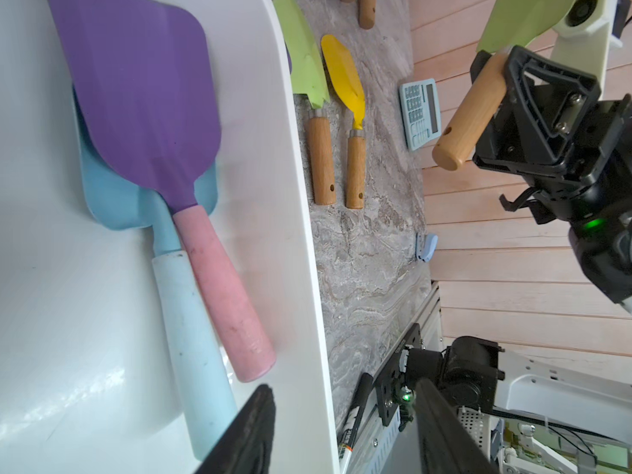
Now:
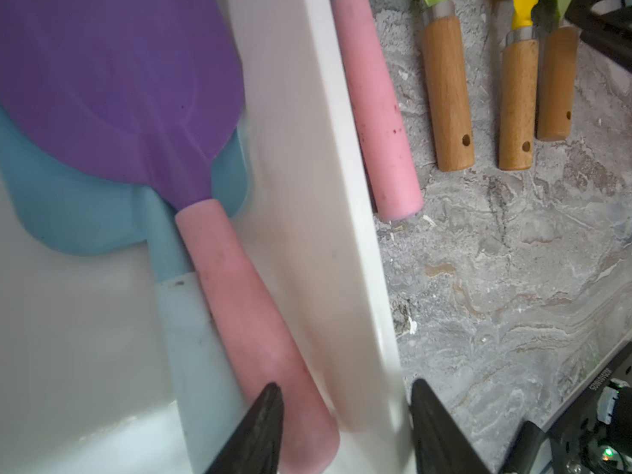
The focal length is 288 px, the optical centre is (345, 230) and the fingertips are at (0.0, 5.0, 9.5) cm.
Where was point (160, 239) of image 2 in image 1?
[165, 226]
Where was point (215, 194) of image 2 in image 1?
[198, 202]
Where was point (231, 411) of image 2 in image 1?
[211, 339]
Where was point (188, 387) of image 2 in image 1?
[185, 322]
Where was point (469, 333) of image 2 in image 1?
[331, 312]
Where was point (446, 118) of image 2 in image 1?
[321, 173]
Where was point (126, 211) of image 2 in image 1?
[134, 205]
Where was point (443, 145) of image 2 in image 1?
[318, 189]
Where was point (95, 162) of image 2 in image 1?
[131, 172]
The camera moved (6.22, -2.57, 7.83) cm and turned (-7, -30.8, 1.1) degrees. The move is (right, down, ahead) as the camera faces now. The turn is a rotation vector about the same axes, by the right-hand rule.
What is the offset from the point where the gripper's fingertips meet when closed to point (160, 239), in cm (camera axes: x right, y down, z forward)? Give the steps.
In image 1: (165, 226)
Lens distortion: small
Corrected for the turn = (165, 226) rotated by (7, 30.8, -1.1) degrees = (338, 195)
Shift in x = 338 - 160 = 178 px
Pixels from centre = 338 - 345 = -7 px
Depth = (focal length * move right - pixels from centre * move ahead) / shift = (288 * 6.22 - (-7) * 7.83) / 178 = (1791.36 - (-54.81)) / 178 = 1846.17 / 178 = 10.4 cm
Right of the camera = (x - centre x) * depth / focal length = (160 - 345) * 10.4 / 288 = -6.7 cm
Down from the camera = (y - centre y) * depth / focal length = (239 - 230) * 10.4 / 288 = 0.3 cm
Offset = (right, down, depth) - fingertips = (-6.7, 0.3, 10.4) - (0.0, 5.0, 9.5) = (-6.7, -4.7, 0.9) cm
Would the fingertips close on that exact spot? no
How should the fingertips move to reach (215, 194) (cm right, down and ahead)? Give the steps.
In image 1: (198, 202)
Lens distortion: small
Corrected for the turn = (198, 202) rotated by (7, 30.8, -1.1) degrees = (362, 171)
Shift in x = 362 - 215 = 147 px
Pixels from centre = 362 - 345 = 17 px
Depth = (focal length * move right - pixels from centre * move ahead) / shift = (288 * 6.22 - 17 * 7.83) / 147 = (1791.36 - 133.11) / 147 = 1658.25 / 147 = 11.3 cm
Right of the camera = (x - centre x) * depth / focal length = (215 - 345) * 11.3 / 288 = -5.1 cm
Down from the camera = (y - centre y) * depth / focal length = (194 - 230) * 11.3 / 288 = -1.4 cm
Offset = (right, down, depth) - fingertips = (-5.1, -1.4, 11.3) - (0.0, 5.0, 9.5) = (-5.1, -6.4, 1.8) cm
Would the fingertips close on that exact spot? no
